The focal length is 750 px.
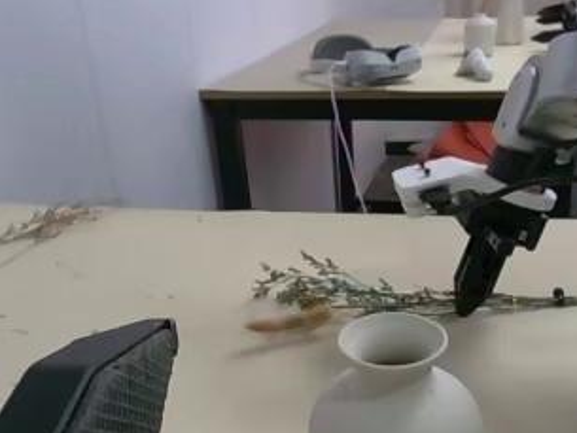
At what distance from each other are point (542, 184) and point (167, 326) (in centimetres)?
44.0

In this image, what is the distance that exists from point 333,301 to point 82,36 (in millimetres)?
640

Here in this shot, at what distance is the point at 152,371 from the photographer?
0.094 metres

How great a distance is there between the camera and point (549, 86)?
45.9 centimetres

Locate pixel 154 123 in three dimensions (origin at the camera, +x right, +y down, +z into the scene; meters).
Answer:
(-0.211, -0.144, 1.238)

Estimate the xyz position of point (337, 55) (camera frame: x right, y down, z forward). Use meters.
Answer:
(0.094, -0.298, 1.437)

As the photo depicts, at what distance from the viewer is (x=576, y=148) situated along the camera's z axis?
487mm

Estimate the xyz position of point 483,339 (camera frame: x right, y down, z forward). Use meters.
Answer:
(0.140, 0.089, 0.524)

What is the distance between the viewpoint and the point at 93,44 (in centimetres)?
108.3

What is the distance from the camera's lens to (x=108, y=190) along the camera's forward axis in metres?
1.128

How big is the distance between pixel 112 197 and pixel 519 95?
761mm

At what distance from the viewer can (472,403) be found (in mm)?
294

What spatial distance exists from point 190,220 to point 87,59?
36.2cm

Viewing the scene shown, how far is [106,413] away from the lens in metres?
0.077

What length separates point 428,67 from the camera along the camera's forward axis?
139.4cm

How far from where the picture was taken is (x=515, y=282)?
0.610 metres
